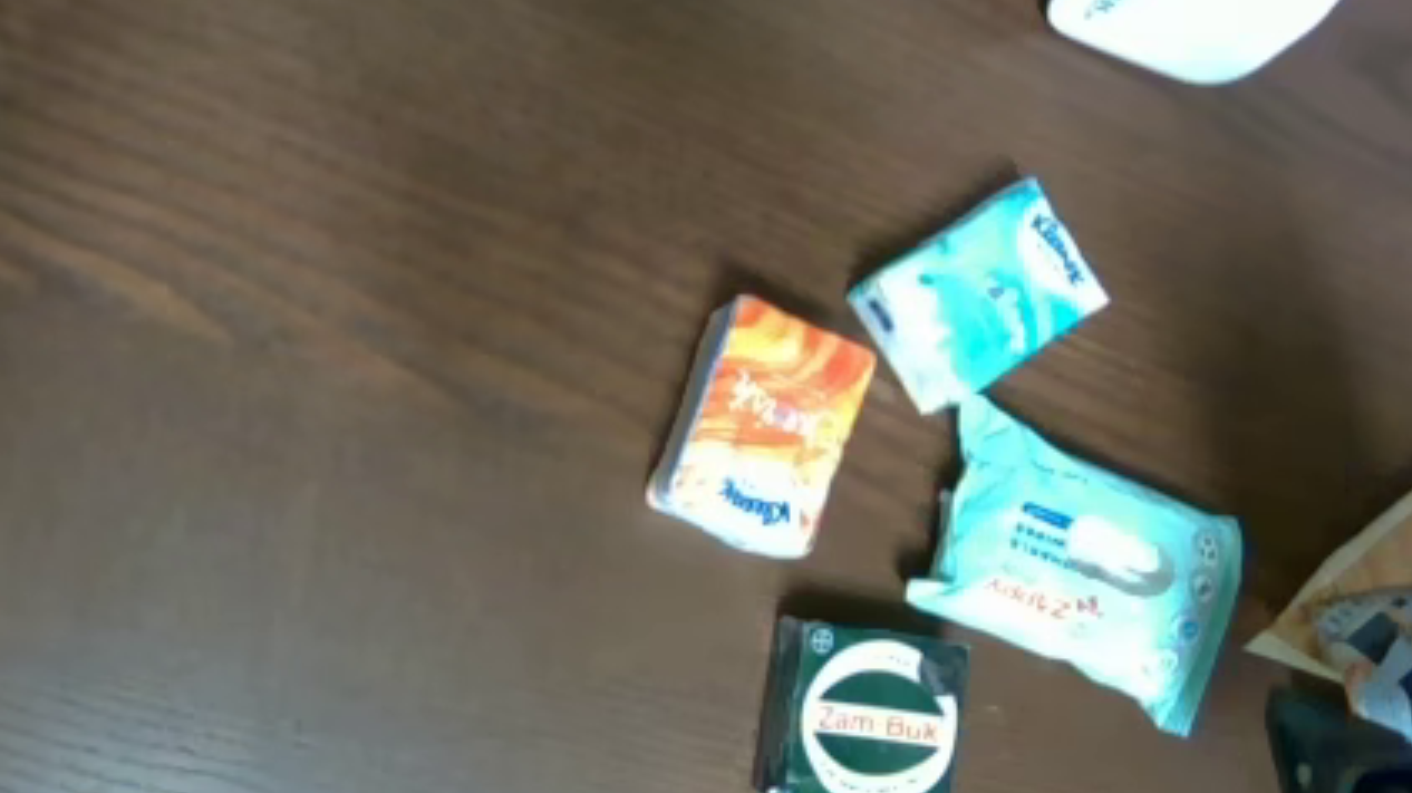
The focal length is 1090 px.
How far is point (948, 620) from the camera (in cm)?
39.4
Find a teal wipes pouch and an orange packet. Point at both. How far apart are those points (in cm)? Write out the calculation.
Teal wipes pouch: at (1089, 567), depth ≈ 37.0 cm
Orange packet: at (777, 389), depth ≈ 35.1 cm
Gap across the image ≈ 12.4 cm
Depth gap = 37.0 − 35.1 = 1.9 cm
Distance = √(gap across the image² + depth gap²) = √(12.4² + 1.9²) = 12.5 cm
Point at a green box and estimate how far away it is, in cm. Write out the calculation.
Pixel: (868, 684)
Edges: (763, 710), (956, 736)
Size in the image = √((956 − 763)² + (736 − 710)²) = 195 px
Real size ≈ 6.5 cm
Distance = focal length × real size ÷ size in the image = 1090 × 6.5 ÷ 195 = 36.3 cm
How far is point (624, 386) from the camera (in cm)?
36.9
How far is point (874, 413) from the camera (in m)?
0.390
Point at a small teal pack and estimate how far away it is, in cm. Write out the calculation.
Pixel: (965, 309)
Edges: (888, 357), (1071, 239)
Size in the image = √((1071 − 888)² + (357 − 239)²) = 218 px
Real size ≈ 7.6 cm
Distance = focal length × real size ÷ size in the image = 1090 × 7.6 ÷ 218 = 38.0 cm
